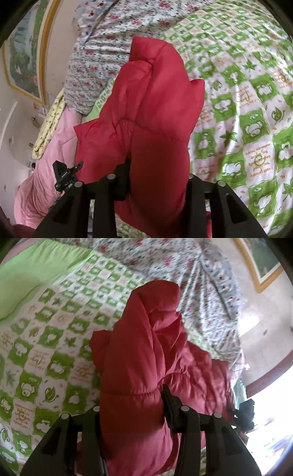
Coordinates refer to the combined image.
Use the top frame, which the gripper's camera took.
Length of the straight line joining the bed at (102, 60) and point (73, 80) (inches)? A rough figure will do. Answer: 11 inches.
Depth of the bed at (102, 60) from the viewer (inches)? A rough figure will do. Answer: 19 inches.
Is it more than 4 inches from the camera to point (161, 164)? Reply YES or NO. Answer: NO.
Compared to point (216, 152), how much farther from the lens is point (93, 75) (inches)? A rough figure will do. Answer: 17 inches.
Camera-to-point (89, 89) range (inches)? A rough figure will do. Answer: 26 inches.
depth of point (73, 80)
Use inches. A rough figure will do. Answer: 23 inches.
If I'm looking through this camera, how far away is point (203, 65) (inches)? A rough figure will do. Answer: 8 inches.
